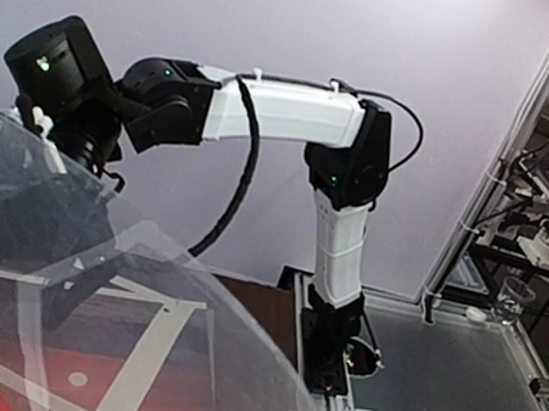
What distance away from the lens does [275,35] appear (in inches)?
30.20

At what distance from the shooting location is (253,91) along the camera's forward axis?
17.12 inches

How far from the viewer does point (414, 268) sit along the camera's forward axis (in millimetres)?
972

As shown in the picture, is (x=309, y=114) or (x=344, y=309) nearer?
(x=309, y=114)

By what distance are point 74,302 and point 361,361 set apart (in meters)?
0.75

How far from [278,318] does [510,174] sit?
506mm

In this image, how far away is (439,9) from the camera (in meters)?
0.73

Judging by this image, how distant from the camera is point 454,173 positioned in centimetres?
86.5

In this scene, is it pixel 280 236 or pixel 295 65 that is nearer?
pixel 295 65

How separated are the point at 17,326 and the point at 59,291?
1.8cm

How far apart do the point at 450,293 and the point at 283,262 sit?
0.41 m

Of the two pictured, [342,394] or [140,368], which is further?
[342,394]

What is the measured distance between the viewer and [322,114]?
47.7 cm

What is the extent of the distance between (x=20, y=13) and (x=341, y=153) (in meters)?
0.65

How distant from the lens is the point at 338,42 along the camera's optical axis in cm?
76.7

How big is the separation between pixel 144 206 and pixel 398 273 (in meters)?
0.54

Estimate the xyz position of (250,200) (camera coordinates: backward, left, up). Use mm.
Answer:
(-925, 45, 10)

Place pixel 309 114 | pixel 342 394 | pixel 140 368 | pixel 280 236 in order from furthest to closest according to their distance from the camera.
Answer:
pixel 280 236 > pixel 342 394 > pixel 309 114 > pixel 140 368

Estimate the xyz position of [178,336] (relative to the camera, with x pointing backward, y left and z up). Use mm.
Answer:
(-109, 23, -30)

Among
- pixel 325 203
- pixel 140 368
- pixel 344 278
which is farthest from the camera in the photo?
pixel 344 278

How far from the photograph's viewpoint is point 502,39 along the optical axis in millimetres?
740

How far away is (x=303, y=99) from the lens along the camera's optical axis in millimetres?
462

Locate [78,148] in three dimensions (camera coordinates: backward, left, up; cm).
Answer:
(-35.7, 15.3, 4.5)
